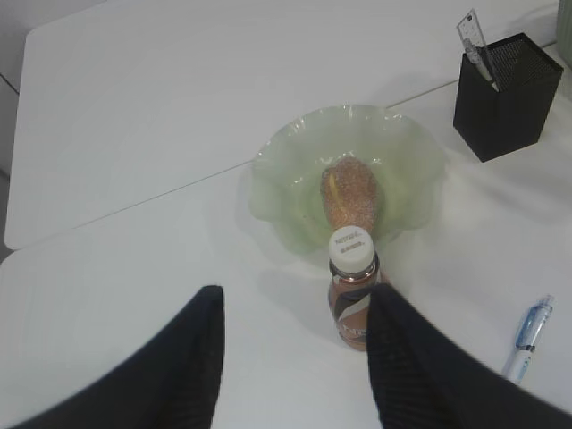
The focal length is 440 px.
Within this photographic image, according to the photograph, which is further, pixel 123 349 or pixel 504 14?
pixel 504 14

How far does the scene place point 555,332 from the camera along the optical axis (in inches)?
15.85

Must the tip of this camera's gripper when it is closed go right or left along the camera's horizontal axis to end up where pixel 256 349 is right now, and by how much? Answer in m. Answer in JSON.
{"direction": "left", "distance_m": 0.033}

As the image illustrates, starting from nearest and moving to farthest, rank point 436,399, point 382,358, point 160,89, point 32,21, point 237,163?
1. point 436,399
2. point 382,358
3. point 237,163
4. point 160,89
5. point 32,21

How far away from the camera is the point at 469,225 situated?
483 mm

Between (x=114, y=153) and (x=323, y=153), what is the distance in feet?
1.09

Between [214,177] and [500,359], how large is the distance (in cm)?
39.9

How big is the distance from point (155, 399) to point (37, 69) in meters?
0.97

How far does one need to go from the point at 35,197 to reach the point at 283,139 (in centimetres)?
39.2

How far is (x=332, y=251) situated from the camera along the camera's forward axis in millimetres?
315

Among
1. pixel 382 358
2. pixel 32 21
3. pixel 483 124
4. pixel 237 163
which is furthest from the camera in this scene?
pixel 32 21

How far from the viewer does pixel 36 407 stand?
46.8 centimetres

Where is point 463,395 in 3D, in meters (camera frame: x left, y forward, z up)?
(-0.028, 0.070, -0.031)

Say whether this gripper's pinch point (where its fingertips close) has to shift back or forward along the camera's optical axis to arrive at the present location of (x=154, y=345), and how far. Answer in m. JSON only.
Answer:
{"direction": "back", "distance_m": 0.034}

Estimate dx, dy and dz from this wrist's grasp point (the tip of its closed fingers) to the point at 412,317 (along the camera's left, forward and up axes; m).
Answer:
(-0.025, -0.023, 0.006)

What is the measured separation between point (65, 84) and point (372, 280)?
2.401 ft

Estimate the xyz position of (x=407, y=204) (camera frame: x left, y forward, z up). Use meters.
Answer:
(-0.136, 0.496, -0.005)

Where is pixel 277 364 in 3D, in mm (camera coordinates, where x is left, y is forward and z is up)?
(9, 439, -163)

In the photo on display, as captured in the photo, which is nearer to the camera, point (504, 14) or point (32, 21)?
point (504, 14)

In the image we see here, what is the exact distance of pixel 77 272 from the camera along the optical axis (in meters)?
0.56

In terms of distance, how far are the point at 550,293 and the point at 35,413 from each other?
0.54 meters

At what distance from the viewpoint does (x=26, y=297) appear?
1.820ft

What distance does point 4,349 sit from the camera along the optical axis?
51.8cm

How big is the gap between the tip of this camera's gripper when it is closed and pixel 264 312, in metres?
0.36

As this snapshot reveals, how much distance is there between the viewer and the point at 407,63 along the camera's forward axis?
2.160 ft

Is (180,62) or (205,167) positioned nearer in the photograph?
(205,167)

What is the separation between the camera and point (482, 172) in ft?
1.70
